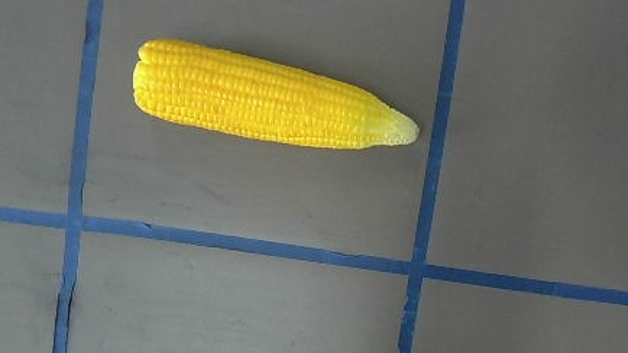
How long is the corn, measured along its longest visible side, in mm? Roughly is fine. I make the corn about 183 mm.
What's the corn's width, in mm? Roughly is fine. 47 mm
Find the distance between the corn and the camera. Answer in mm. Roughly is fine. The camera is 414 mm from the corn.
